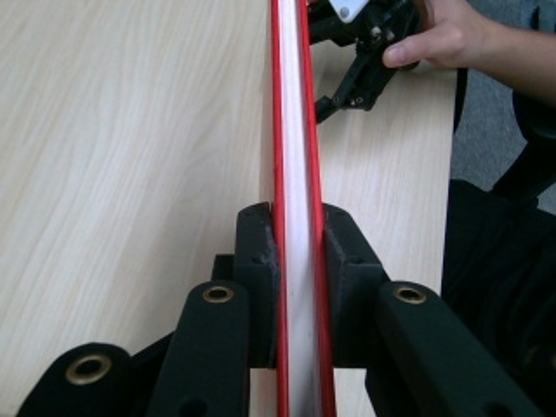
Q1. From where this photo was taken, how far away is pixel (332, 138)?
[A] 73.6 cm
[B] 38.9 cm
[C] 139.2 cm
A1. [B] 38.9 cm

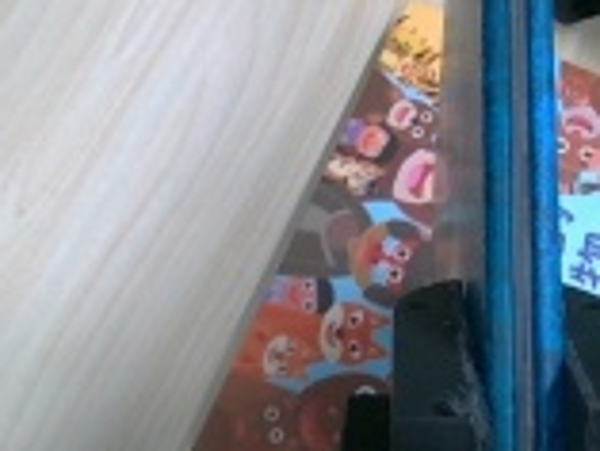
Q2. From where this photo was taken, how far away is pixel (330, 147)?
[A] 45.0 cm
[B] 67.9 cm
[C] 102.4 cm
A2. [A] 45.0 cm

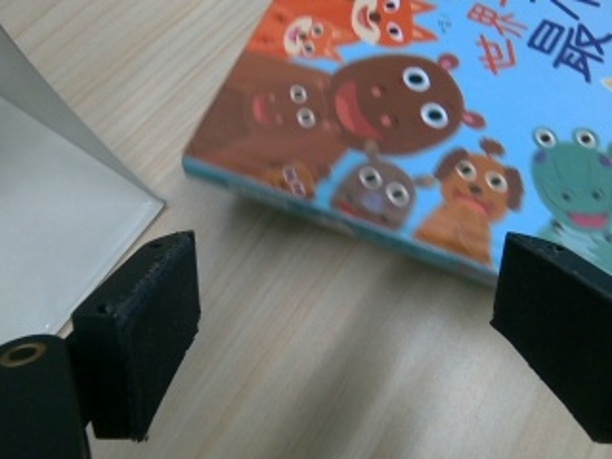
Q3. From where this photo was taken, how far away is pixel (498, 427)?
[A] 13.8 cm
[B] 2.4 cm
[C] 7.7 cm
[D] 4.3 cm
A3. [A] 13.8 cm

